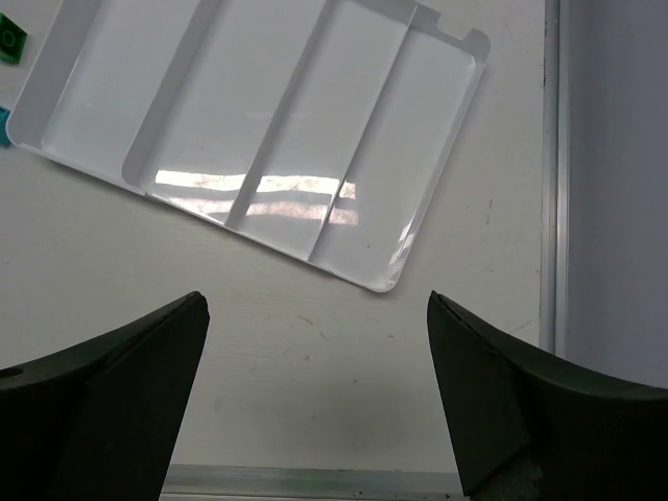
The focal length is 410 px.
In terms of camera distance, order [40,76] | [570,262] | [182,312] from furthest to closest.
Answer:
1. [570,262]
2. [40,76]
3. [182,312]

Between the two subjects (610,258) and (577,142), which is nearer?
(610,258)

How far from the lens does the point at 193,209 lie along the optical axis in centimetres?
39.2

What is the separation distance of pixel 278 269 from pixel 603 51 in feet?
1.295

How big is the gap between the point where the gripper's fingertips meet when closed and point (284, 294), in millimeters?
249

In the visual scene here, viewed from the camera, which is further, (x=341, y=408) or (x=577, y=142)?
(x=577, y=142)

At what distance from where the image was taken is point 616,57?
39.3cm

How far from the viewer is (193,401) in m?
0.386

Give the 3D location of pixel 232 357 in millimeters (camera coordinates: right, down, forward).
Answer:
(-97, 96, 390)

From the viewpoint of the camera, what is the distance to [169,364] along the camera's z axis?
0.115 meters

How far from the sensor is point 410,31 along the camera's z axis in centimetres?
40.8

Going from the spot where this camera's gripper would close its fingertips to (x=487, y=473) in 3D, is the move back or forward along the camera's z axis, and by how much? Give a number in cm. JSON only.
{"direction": "back", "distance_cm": 5.7}

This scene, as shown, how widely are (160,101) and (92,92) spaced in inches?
2.67

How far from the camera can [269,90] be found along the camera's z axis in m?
0.400

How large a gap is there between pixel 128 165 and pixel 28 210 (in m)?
0.107

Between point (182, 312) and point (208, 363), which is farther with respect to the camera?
point (208, 363)

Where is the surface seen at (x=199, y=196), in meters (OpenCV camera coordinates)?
(-0.129, -0.058, 0.393)

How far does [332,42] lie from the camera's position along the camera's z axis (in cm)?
40.4

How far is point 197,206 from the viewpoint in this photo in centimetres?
39.2

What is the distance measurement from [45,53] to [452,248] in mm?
415

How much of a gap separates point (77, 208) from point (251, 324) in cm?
20.1

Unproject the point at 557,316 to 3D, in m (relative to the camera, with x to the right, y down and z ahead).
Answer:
(0.225, 0.060, 0.408)

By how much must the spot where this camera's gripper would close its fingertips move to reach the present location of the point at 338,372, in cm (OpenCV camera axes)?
(1.0, 9.4, 24.3)

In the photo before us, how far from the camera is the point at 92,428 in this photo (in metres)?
0.079

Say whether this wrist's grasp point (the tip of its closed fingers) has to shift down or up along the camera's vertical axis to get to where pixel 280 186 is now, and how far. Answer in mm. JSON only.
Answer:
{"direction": "up", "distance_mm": 85}

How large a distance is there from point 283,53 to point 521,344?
388mm

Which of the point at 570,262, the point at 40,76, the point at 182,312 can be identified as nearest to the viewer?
the point at 182,312
